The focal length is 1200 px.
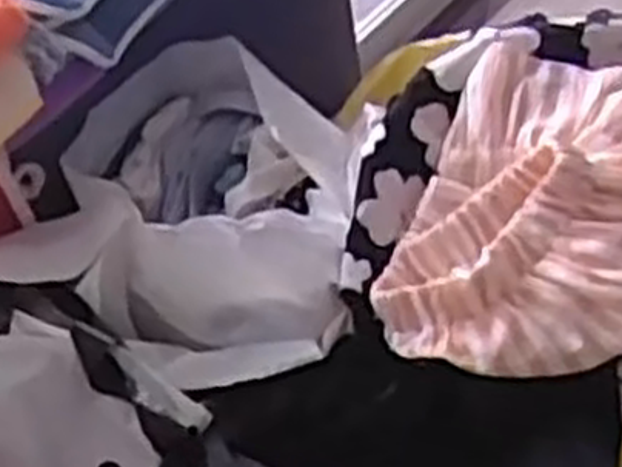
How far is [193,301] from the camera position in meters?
0.821

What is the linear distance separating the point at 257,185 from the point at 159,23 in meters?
0.154

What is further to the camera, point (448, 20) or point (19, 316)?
point (448, 20)

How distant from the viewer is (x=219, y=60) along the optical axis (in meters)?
0.961

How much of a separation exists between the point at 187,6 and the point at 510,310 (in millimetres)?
357

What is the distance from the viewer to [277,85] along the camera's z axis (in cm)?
93.2

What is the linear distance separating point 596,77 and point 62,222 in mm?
396

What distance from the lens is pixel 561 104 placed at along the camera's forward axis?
864mm

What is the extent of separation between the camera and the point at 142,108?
954 millimetres

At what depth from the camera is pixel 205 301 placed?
0.821 metres

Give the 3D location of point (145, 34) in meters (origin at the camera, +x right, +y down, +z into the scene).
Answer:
(-0.128, -0.153, 0.918)

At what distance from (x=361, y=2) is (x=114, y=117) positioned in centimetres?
112.5

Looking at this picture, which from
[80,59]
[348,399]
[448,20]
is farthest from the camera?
[448,20]

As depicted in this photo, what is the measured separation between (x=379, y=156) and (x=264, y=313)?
0.135 meters

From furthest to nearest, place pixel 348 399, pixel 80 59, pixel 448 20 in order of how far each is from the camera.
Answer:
1. pixel 448 20
2. pixel 80 59
3. pixel 348 399

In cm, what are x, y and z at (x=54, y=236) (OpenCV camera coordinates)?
(-18.2, 0.2, 84.0)

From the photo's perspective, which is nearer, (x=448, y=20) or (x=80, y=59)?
(x=80, y=59)

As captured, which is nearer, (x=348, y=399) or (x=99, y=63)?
(x=348, y=399)

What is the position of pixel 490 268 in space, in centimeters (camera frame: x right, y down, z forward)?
(11.3, 2.3, 77.1)

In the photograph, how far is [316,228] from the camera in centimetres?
82.9

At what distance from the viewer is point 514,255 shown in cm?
78.1

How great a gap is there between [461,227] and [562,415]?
0.137 m

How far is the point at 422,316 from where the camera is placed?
0.775 metres
